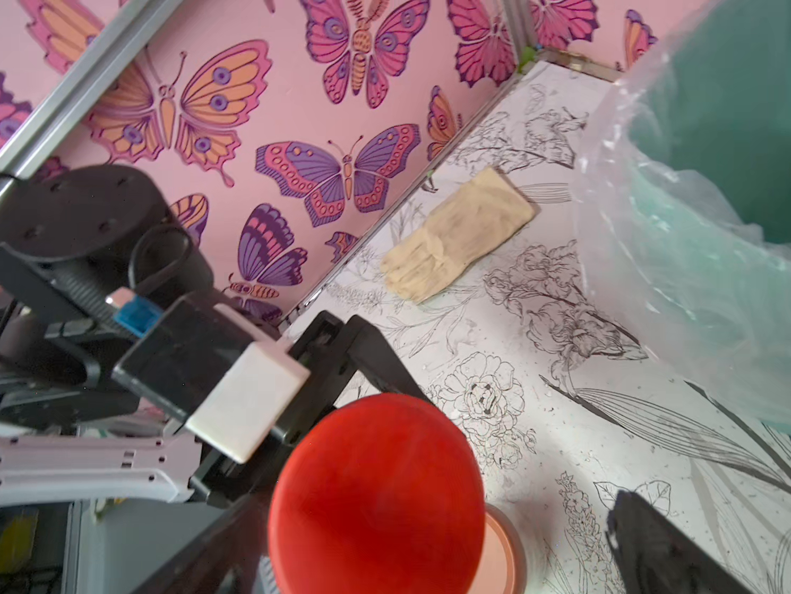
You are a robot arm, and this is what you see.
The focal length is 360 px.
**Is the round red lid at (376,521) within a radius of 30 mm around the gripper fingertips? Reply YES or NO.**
YES

